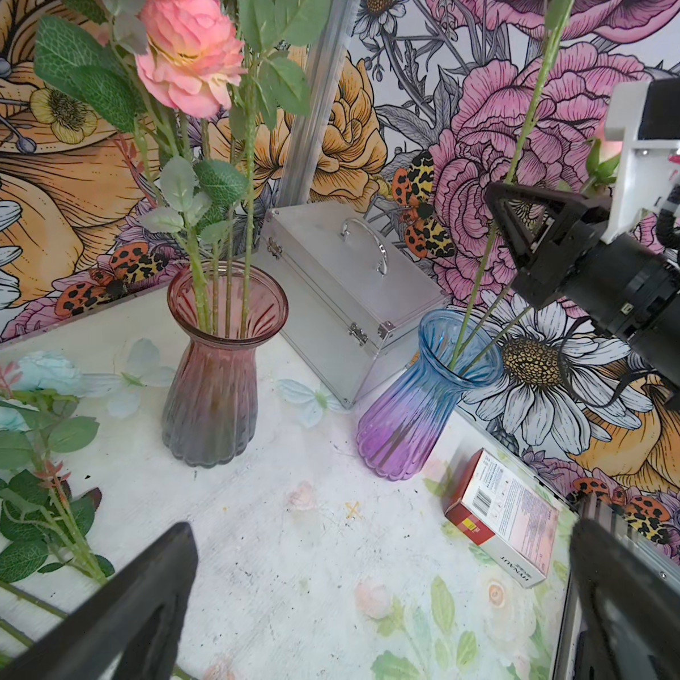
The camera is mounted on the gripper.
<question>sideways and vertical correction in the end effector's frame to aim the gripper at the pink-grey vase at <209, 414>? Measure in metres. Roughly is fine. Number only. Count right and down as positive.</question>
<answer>[-0.18, 0.16]</answer>
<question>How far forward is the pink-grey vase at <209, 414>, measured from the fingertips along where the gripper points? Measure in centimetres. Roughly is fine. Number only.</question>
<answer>25</answer>
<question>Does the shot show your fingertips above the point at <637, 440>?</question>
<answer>no</answer>
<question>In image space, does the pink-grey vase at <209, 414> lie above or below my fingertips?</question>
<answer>above</answer>
